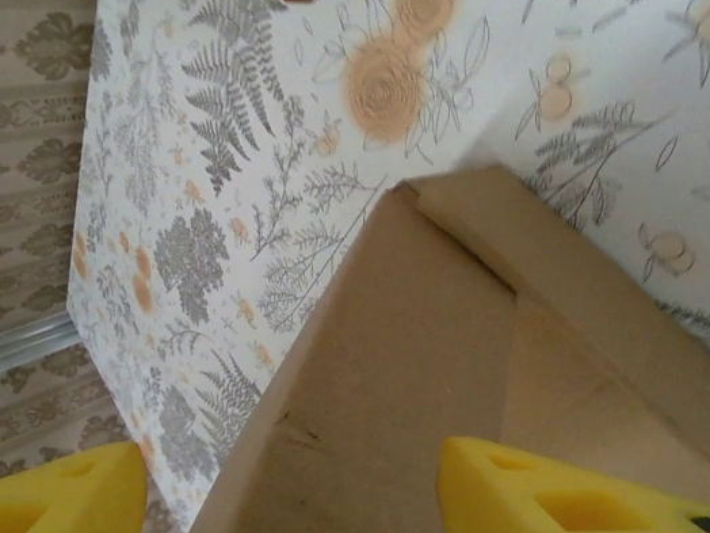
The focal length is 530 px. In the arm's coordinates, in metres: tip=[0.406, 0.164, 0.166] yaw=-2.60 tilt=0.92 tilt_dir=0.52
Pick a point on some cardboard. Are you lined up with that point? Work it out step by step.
Cardboard: pixel (473, 318)
Going straight down, the gripper lands at: (568, 297)
Error right in the image: about -0.017 m
Error up in the image: about -0.006 m
Image right, in the arm's axes = (cos(yaw), sin(yaw)) = (cos(-2.60), sin(-2.60)) = (-0.857, -0.516)
Image up, in the arm's axes = (-sin(yaw), cos(yaw)) = (0.516, -0.857)
Move = error right * image right + error up * image up = -0.017 * (-0.857, -0.516) + (-0.006) * (0.516, -0.857) = (0.011, 0.014) m
Goal = tip + move = (0.406, 0.164) + (0.011, 0.014) = (0.417, 0.178) m
Length of the move = sqrt(0.011^2 + 0.014^2) = 0.018 m
Lined up (within 0.02 m)? 0.018 < 0.02, so yes
